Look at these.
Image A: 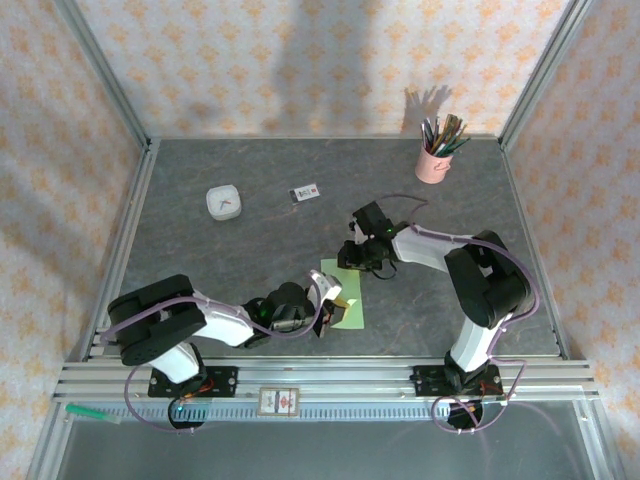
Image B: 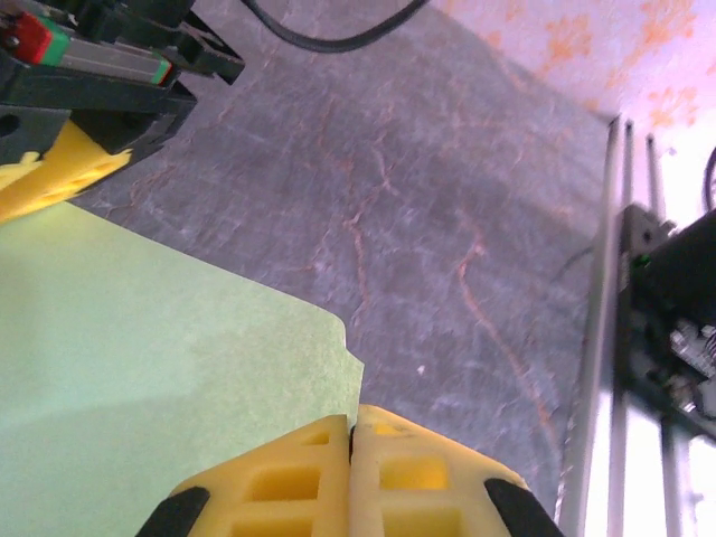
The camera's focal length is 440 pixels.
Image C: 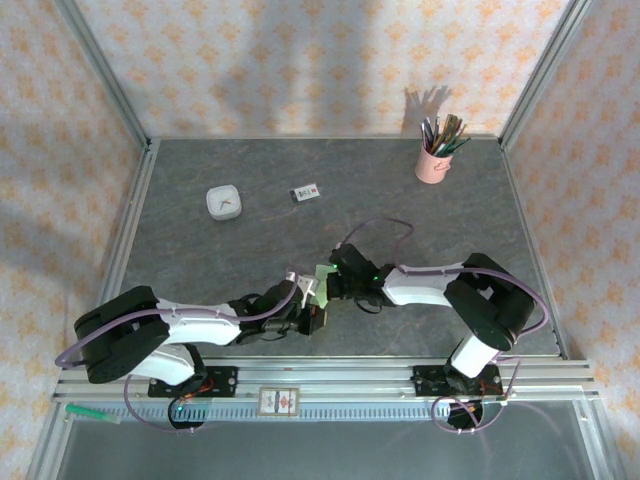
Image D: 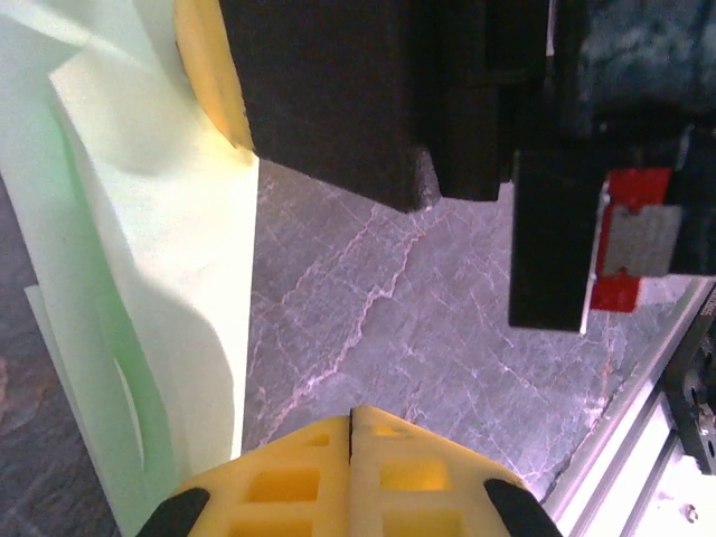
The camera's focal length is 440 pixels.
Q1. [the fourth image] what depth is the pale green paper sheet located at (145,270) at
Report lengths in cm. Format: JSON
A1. {"value_cm": 9.3}

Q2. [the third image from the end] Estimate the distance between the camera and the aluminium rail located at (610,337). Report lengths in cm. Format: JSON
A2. {"value_cm": 25.8}

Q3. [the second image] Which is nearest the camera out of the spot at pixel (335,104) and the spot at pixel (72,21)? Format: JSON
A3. {"value": "spot at pixel (72,21)"}

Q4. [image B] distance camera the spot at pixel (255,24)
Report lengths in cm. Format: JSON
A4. {"value_cm": 31.0}

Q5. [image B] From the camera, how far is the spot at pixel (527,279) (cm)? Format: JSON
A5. {"value_cm": 26.0}

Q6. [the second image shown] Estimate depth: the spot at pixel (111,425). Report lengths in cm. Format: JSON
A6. {"value_cm": 13.3}

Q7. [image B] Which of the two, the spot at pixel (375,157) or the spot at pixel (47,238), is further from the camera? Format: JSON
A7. {"value": "spot at pixel (375,157)"}

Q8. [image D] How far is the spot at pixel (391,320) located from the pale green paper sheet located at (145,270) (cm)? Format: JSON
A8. {"value_cm": 7.2}

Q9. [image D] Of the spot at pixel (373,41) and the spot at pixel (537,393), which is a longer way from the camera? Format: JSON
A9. {"value": "spot at pixel (537,393)"}

